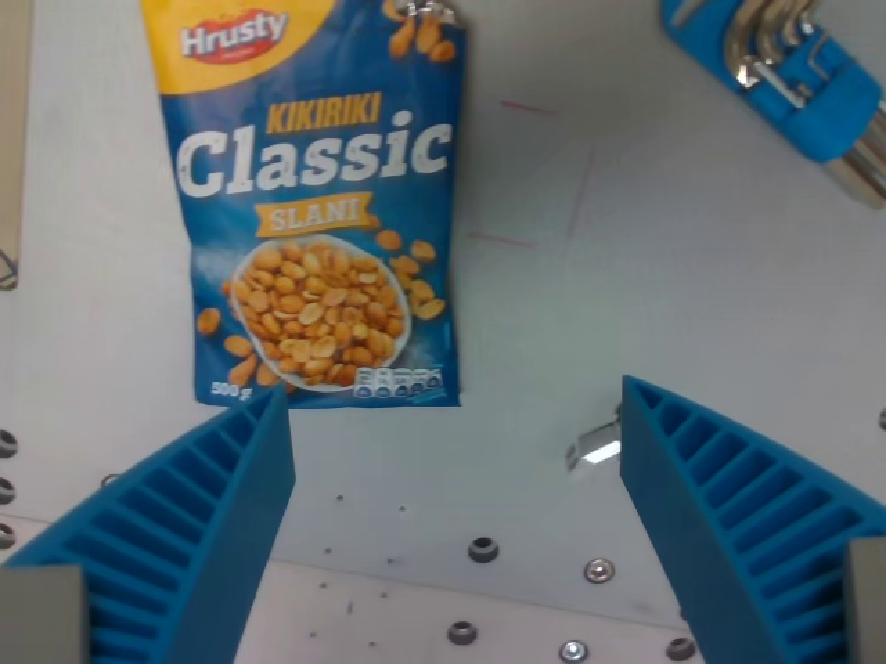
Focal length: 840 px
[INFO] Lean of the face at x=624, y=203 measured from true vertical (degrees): 90
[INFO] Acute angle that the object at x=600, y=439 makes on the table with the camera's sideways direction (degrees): 36
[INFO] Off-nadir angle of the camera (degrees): 20
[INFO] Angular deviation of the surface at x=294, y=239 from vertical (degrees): 81
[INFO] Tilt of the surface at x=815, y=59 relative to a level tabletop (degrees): 17
